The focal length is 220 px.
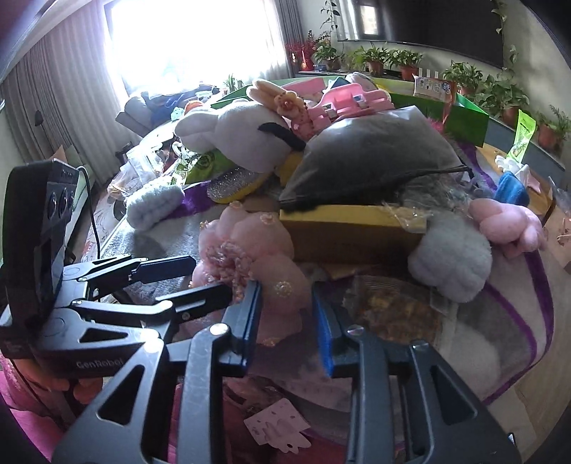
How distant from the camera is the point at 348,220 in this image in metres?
0.129

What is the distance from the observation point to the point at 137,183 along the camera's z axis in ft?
2.102

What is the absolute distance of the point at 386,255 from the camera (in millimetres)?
144

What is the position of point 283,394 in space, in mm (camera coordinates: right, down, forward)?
(-3, 153, 165)

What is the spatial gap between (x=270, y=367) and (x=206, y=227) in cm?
11.0

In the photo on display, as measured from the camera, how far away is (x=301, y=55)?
1.830 meters

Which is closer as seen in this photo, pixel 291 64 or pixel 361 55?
pixel 361 55

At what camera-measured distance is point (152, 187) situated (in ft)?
0.760

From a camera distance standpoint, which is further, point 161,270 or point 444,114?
point 444,114

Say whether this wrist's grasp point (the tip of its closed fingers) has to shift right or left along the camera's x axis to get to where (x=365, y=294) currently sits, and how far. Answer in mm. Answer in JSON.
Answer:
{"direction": "right", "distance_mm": 55}

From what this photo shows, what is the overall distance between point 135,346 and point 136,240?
0.671ft

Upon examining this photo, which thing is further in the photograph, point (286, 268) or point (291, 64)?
point (291, 64)

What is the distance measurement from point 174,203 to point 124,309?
0.189m

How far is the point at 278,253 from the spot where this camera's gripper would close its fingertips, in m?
0.025

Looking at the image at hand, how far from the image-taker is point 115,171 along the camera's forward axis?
1912 mm

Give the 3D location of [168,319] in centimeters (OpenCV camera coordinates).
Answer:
(-5.8, 4.3, 9.1)

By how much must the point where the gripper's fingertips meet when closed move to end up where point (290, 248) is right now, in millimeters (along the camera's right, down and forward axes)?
(1, -26, 13)

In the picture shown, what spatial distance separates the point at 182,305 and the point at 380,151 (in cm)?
15.3

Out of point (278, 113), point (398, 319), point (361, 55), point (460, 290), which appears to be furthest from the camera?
point (361, 55)

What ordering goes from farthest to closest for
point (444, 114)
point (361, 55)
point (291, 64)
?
1. point (291, 64)
2. point (361, 55)
3. point (444, 114)

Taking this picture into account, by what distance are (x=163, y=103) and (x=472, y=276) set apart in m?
1.956

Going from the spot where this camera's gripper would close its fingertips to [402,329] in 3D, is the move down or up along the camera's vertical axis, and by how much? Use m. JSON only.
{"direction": "down", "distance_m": 0.027}

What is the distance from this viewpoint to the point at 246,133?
0.153m

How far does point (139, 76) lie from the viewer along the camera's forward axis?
5.048 ft

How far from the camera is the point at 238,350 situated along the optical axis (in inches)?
3.05

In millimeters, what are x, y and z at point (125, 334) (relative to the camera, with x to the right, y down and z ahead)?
(-75, 47, 73)

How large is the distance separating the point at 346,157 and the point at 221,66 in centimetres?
270.2
